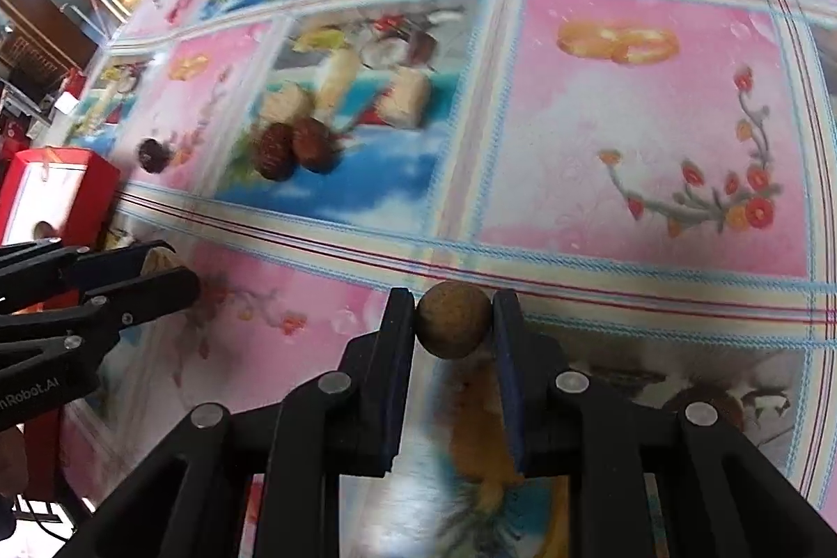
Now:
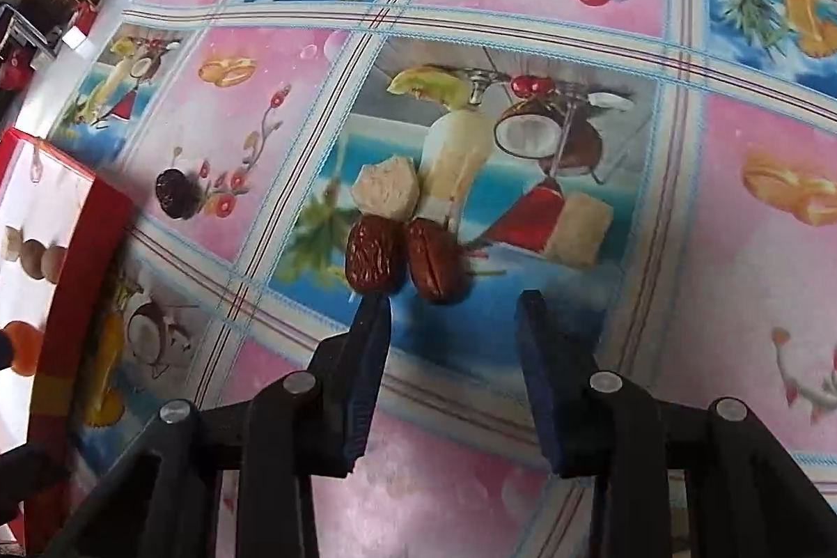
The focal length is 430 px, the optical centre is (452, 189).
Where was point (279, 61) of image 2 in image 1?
[224, 52]
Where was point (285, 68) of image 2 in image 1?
[228, 56]
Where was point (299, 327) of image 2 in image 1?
[229, 220]
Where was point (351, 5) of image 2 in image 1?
[274, 3]
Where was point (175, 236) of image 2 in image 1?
[150, 187]
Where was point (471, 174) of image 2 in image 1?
[345, 88]
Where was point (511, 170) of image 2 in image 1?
[372, 78]
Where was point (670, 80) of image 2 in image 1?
out of view
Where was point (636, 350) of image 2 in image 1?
[465, 181]
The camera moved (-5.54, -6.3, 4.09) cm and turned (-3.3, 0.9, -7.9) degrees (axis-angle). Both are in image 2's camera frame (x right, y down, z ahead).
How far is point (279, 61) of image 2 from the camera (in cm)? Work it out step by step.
Match in image 1: (224, 52)
Lens distortion: too large to triangulate
Estimated depth ≈ 20.9 cm
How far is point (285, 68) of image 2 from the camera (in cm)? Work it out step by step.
Match in image 1: (228, 56)
Lens distortion: too large to triangulate
Estimated depth ≈ 20.6 cm
